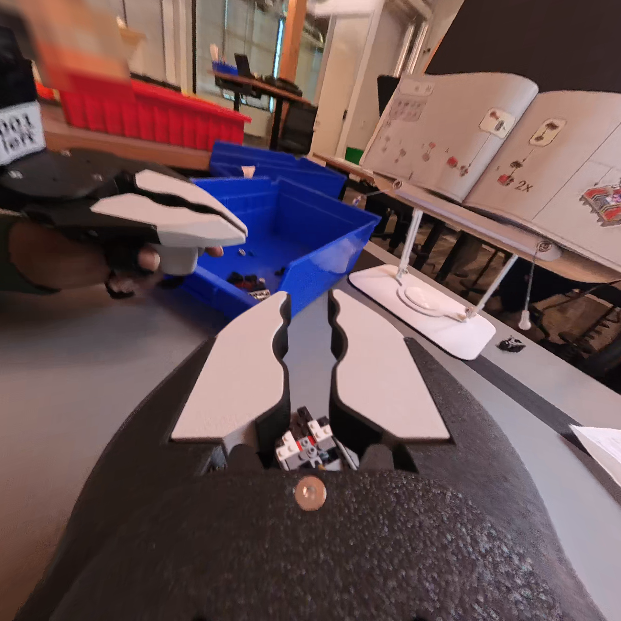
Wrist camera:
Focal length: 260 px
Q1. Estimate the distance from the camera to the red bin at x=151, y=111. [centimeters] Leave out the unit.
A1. 60.1

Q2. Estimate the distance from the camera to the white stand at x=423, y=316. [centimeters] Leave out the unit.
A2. 40.5

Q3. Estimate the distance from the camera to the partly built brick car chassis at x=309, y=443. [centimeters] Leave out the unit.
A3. 19.6

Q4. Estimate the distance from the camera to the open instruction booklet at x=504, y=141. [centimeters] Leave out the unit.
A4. 29.4

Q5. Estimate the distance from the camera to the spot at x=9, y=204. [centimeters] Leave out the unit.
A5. 16.2

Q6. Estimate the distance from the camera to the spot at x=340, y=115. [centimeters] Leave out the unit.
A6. 484.8

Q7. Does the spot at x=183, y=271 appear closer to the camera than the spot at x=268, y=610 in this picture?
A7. nope

